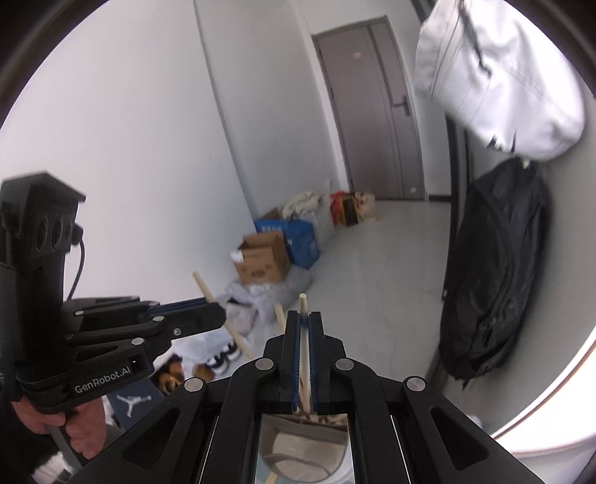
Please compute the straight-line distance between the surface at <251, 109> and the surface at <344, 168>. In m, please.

1.361 m

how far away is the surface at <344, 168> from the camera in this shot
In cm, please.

237.5 cm

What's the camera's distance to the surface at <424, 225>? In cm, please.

165.8 cm

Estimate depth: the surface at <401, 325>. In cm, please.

93.2 cm

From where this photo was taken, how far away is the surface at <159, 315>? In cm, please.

12.6 cm

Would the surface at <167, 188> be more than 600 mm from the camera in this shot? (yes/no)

yes

